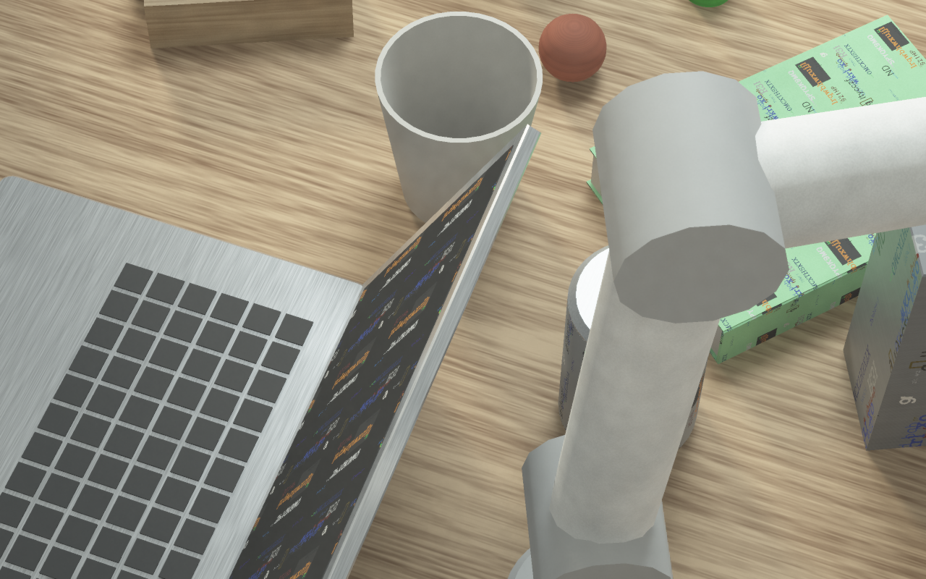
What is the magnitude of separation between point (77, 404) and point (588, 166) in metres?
0.323

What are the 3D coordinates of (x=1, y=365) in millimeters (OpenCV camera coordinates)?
(-246, 41, 1204)

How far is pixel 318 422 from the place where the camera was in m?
1.135

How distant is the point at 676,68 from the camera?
4.384 ft

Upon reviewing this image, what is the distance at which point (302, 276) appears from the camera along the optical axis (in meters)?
1.238

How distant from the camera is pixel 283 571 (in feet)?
3.346

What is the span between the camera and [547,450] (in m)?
1.037

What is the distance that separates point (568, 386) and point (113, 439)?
239 mm

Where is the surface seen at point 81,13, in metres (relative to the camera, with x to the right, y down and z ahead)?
(-0.229, -0.166, 1.355)

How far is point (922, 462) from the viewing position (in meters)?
1.191

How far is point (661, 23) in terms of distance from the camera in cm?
135.5

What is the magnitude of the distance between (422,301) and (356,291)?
6.79 inches

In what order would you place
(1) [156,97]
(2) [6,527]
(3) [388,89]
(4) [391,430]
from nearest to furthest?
(4) [391,430], (2) [6,527], (3) [388,89], (1) [156,97]

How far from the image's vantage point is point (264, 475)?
1.169 meters

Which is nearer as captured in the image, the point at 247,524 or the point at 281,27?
the point at 247,524

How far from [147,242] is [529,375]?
0.738 feet

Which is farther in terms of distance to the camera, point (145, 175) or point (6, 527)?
point (145, 175)
